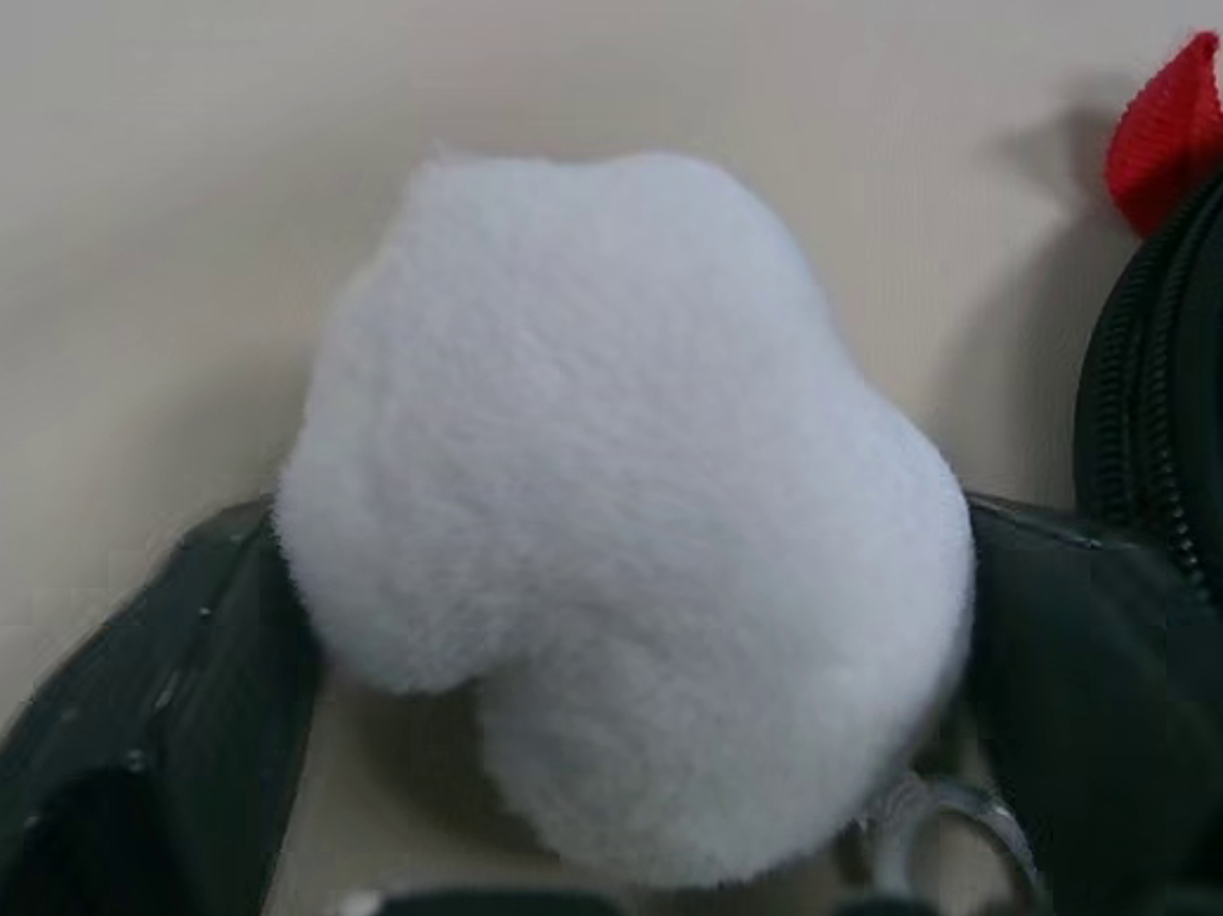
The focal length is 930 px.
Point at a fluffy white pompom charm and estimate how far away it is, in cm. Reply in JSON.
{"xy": [619, 494], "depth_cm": 6.9}
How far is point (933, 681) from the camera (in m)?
0.078
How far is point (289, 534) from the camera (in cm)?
7.6
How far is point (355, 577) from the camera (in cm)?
7.2
